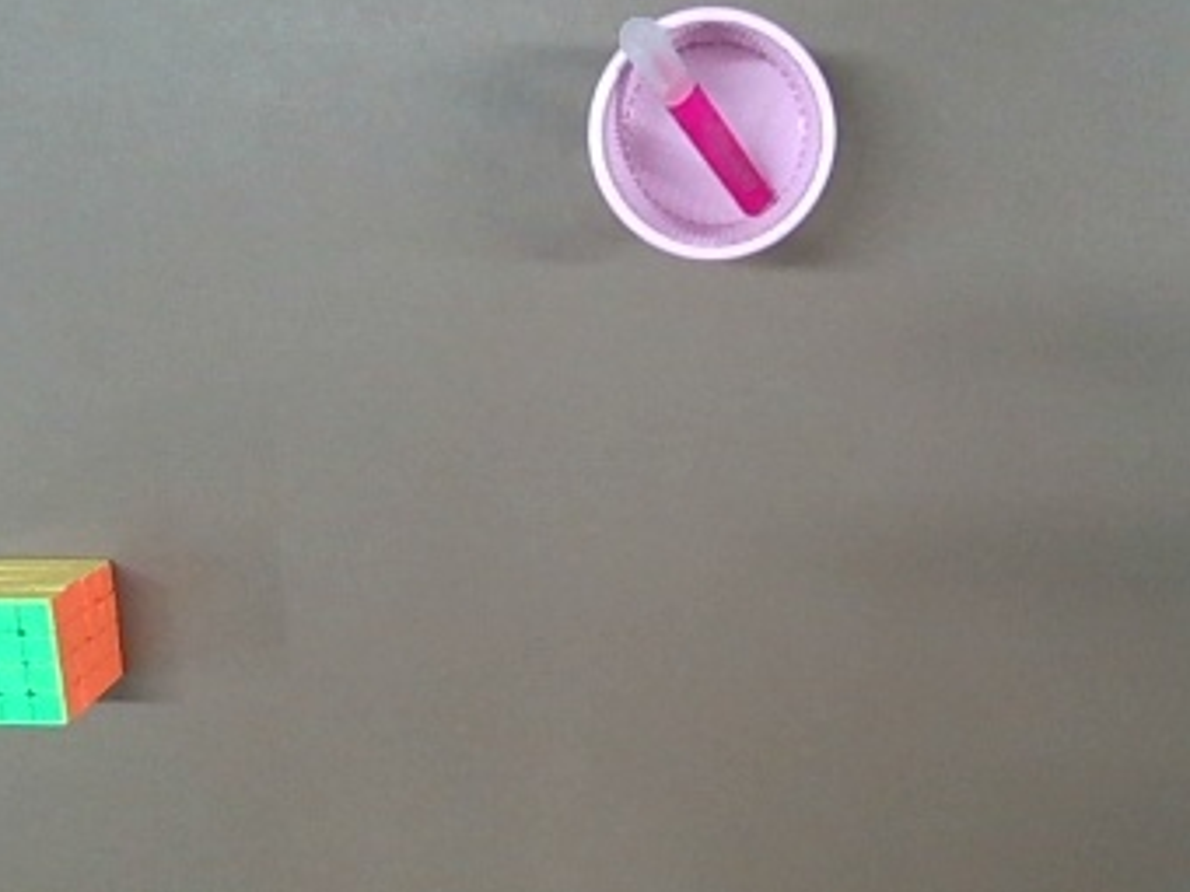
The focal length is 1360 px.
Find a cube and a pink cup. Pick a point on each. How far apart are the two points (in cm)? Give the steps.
Cube: pixel (19, 641), depth ~ 59.1 cm
Pink cup: pixel (775, 120), depth ~ 56.8 cm
Gap in the image plane ~ 39.7 cm
Depth gap = 59.1 - 56.8 = 2.3 cm
Straight-line distance = sqrt(gap in the image plane**2 + depth gap**2) = sqrt(39.7**2 + 2.3**2) = 39.8 cm
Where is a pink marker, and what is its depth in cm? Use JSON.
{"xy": [649, 50], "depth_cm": 47.5}
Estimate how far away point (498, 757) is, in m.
0.663
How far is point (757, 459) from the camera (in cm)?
62.2
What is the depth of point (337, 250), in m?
0.603
